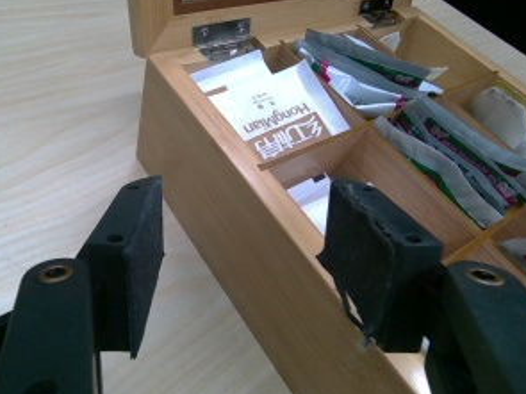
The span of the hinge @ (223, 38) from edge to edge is 0.019 metres.
